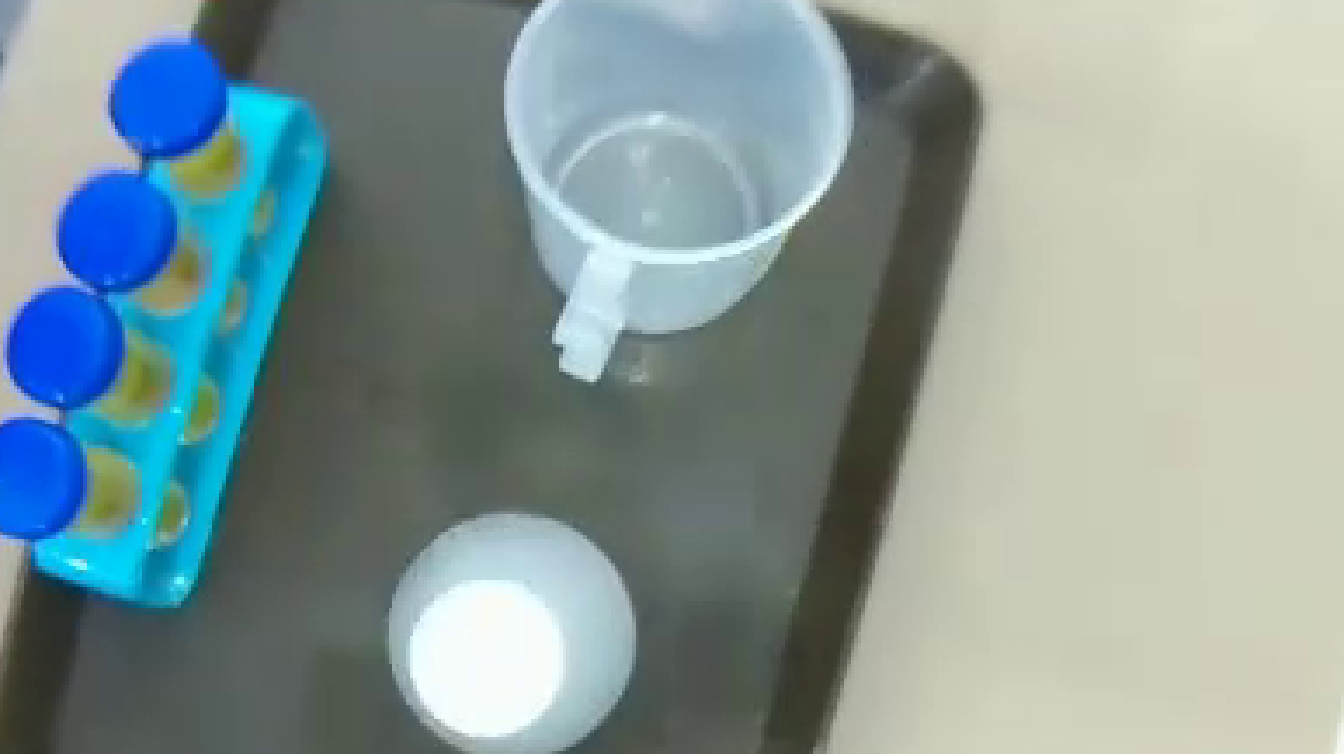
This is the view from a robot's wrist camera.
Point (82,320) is 11.7 centimetres above the table.
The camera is 44.7 centimetres above the table.
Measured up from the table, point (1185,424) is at 0.0 centimetres.
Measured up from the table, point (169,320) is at 6.3 centimetres.
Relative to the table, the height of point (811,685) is 2.0 centimetres.
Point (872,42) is 2.2 centimetres above the table.
